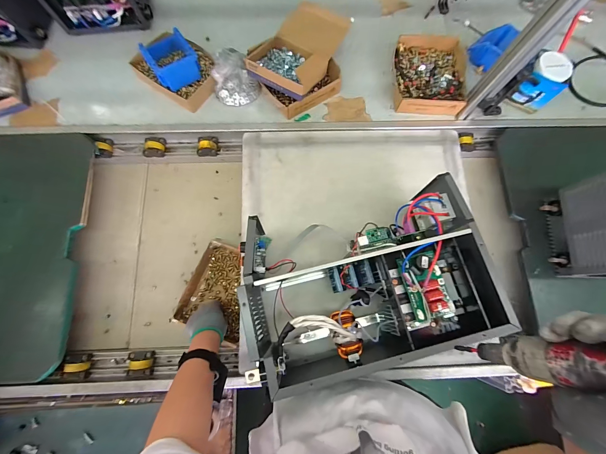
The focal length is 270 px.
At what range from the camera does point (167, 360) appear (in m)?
0.654

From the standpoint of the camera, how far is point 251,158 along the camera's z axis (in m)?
0.725

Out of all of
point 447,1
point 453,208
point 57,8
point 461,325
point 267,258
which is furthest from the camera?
point 447,1

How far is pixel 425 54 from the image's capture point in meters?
0.796

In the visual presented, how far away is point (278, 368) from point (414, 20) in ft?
3.446

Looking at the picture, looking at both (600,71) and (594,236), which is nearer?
(594,236)

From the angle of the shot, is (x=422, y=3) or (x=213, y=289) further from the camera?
(x=422, y=3)

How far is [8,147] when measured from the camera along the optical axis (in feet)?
2.000

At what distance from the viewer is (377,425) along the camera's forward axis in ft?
1.090

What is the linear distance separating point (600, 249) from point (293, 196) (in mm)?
667

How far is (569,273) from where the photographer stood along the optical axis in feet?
2.054

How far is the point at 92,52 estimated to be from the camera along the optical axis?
29.75 inches

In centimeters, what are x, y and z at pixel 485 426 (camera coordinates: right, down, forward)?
(82.9, 91.2, 123.4)

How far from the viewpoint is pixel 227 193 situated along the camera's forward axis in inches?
30.98

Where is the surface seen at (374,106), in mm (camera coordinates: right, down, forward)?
(204, -345, 773)

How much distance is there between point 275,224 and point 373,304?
303mm

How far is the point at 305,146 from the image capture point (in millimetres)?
746

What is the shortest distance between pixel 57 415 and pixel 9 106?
771 millimetres

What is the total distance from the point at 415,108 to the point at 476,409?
1373 mm

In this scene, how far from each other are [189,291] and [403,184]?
0.621m

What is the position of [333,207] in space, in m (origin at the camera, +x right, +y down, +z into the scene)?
(0.081, -0.053, 0.721)

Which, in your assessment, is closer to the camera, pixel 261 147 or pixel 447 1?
pixel 261 147

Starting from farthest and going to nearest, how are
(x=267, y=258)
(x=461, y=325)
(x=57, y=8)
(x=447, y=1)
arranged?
(x=447, y=1)
(x=57, y=8)
(x=267, y=258)
(x=461, y=325)
